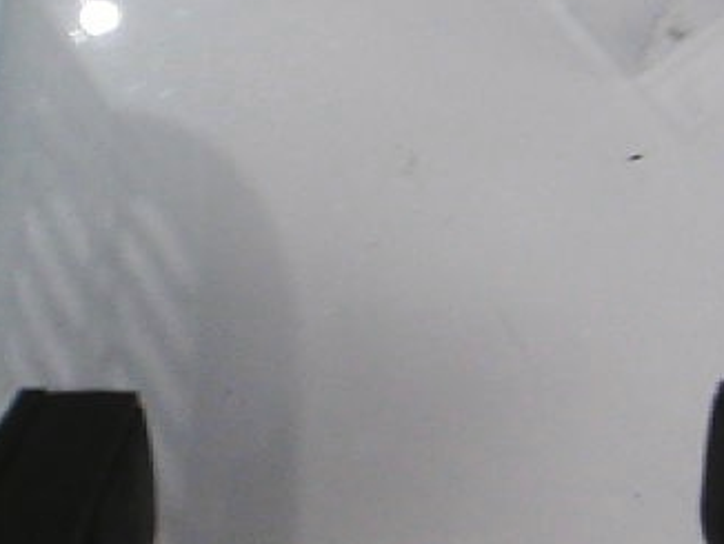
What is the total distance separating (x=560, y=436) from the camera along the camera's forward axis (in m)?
0.32

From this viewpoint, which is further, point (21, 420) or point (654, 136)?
point (654, 136)

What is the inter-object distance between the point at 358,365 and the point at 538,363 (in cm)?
5.3

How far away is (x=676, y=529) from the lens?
1.015 ft

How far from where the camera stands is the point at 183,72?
13.88 inches

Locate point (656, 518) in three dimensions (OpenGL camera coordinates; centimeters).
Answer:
(8.2, -6.8, -31.1)

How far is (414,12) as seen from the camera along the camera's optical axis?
1.173ft

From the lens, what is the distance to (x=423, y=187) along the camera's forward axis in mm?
339

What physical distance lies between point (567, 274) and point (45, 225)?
0.16 metres

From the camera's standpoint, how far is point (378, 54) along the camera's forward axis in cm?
35.3

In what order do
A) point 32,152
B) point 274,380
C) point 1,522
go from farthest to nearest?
point 32,152 > point 274,380 > point 1,522

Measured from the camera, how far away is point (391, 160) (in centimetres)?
34.2

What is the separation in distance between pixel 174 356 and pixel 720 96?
0.19 metres

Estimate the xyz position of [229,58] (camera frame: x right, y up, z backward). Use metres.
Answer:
(-0.043, 0.069, -0.354)

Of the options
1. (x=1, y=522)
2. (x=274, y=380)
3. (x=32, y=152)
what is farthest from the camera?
(x=32, y=152)

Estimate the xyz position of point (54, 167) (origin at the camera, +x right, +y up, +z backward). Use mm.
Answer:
(-96, 33, -344)

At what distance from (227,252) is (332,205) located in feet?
0.11

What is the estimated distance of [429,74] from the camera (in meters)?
0.35

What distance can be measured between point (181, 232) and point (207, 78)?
0.172 ft

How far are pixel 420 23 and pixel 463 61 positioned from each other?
20 millimetres

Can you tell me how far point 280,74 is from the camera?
352 millimetres

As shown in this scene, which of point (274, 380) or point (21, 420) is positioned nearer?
point (21, 420)

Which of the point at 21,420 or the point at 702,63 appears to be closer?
the point at 21,420
